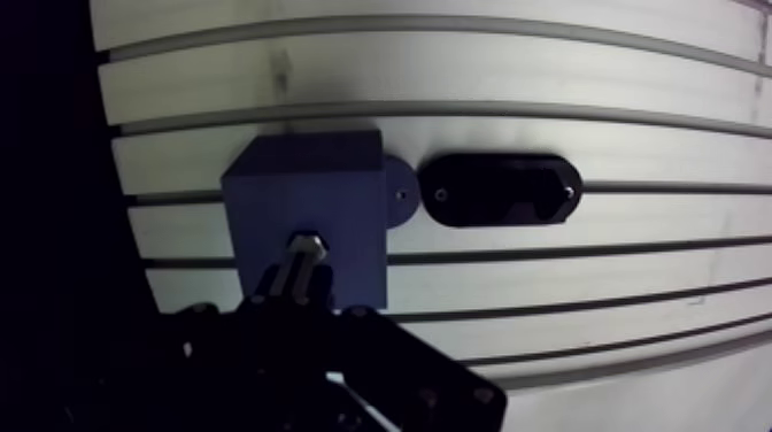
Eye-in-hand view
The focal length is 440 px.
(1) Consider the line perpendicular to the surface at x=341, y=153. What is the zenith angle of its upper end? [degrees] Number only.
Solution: 90
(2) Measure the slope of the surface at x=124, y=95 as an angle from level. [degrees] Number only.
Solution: 0
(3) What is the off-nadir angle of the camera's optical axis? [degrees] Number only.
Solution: 25
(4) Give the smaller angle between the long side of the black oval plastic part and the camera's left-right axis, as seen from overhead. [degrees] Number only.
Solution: 14
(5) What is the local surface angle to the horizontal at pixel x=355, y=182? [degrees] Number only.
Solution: 4
